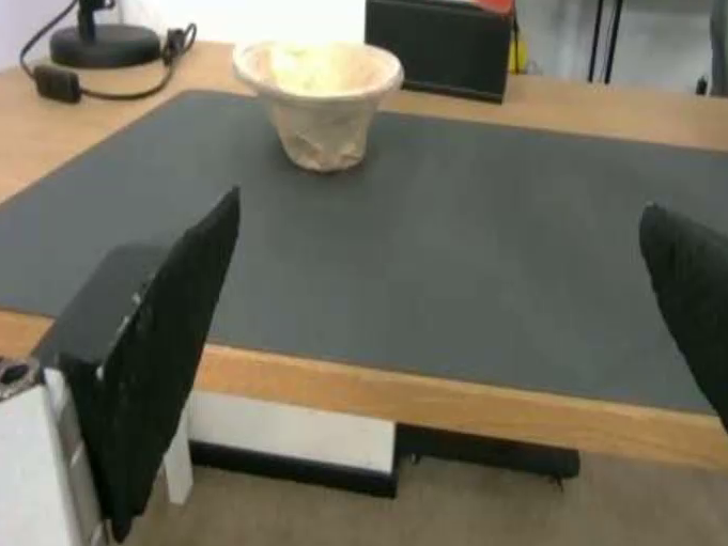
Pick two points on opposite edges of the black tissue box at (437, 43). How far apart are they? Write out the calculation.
Actual span ~ 19.4 cm
Endpoints: (364, 31), (508, 55)
Span in the image = sqrt((508 - 364)**2 + (55 - 31)**2) = 146 px
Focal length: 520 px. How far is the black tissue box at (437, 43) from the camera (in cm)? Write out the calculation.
Distance = focal length * actual span / span in the image = 520 * 19.4 / 146 = 69.1 cm
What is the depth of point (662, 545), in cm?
118.7
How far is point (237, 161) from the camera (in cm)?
48.1
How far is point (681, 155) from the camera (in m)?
0.58
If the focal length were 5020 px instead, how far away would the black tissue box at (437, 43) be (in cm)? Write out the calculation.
Distance = focal length * actual span / span in the image = 5020 * 19.4 / 146 = 667.0 cm
